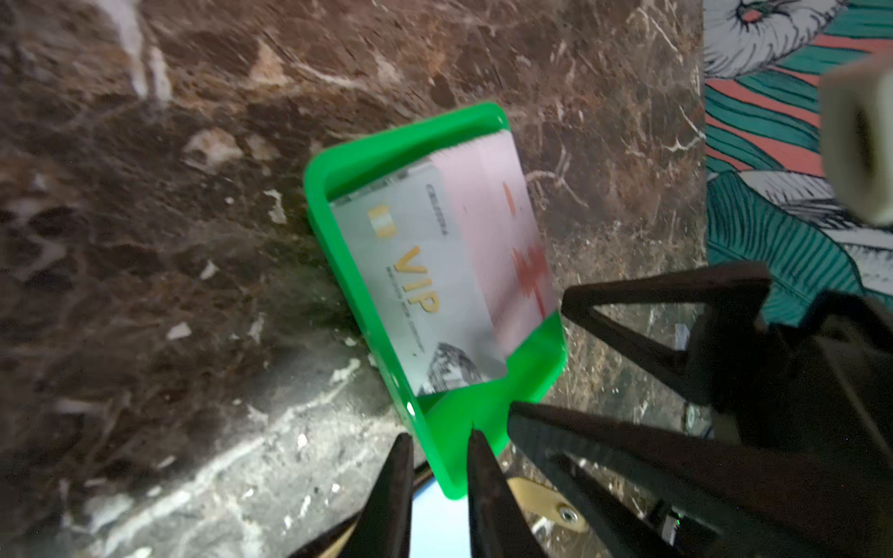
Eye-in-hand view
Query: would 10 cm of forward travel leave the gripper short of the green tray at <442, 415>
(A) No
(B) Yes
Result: A
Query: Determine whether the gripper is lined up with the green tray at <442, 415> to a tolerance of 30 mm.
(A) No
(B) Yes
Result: A
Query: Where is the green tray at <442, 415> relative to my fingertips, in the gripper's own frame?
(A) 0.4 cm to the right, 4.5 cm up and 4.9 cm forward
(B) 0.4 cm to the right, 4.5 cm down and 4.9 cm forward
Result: B
